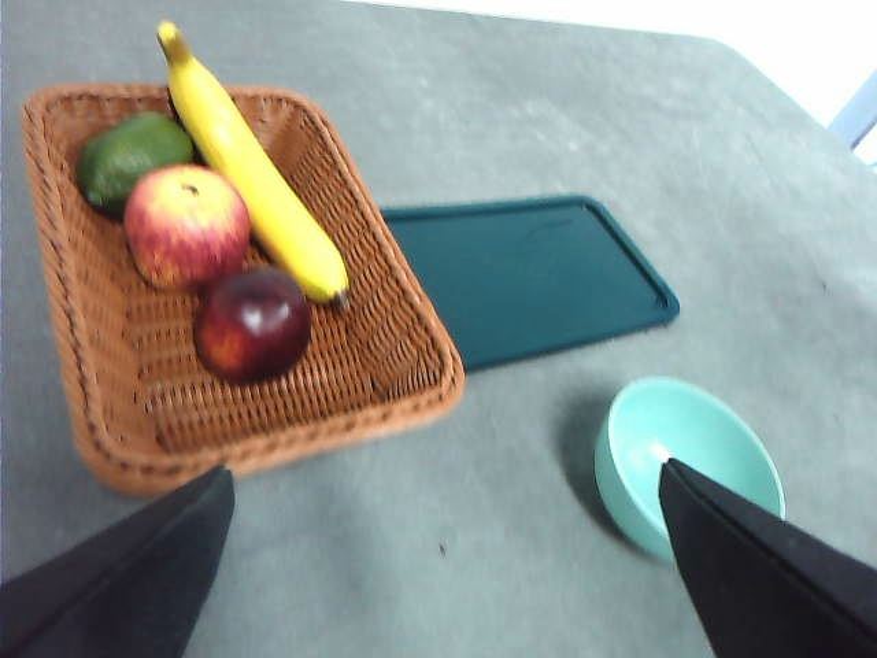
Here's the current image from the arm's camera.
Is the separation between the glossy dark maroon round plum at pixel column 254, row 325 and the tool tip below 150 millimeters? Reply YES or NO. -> NO
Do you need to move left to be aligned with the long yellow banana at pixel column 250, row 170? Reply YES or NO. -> YES
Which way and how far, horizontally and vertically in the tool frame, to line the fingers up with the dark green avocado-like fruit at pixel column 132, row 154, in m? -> 0.194 meters left, 0.038 meters up
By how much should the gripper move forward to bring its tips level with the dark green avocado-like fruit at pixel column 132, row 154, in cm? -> 29.1 centimeters
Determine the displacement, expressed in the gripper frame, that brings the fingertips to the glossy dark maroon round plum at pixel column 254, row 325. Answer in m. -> 0.104 meters left, 0.042 meters down, 0.204 meters forward
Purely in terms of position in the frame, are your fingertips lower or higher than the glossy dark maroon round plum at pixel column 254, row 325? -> lower
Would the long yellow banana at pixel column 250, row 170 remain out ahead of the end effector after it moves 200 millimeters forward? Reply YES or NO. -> YES
